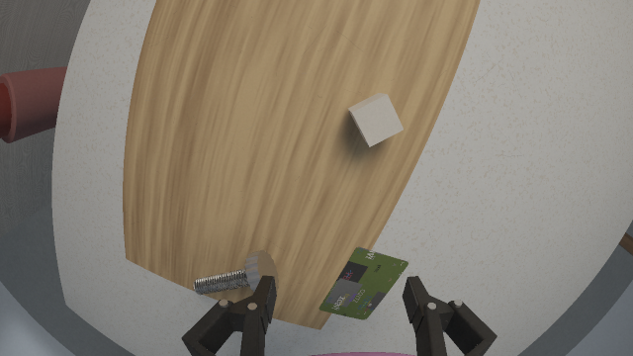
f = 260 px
the block at (376, 119) or the card at (363, 284) nearer to camera
A) the block
B) the card
A)

the point at (123, 218) or the point at (281, 323) nearer to camera
A) the point at (123, 218)
B) the point at (281, 323)
A)

the point at (398, 304) or the point at (283, 190) nearer to camera
A) the point at (283, 190)
B) the point at (398, 304)
A)

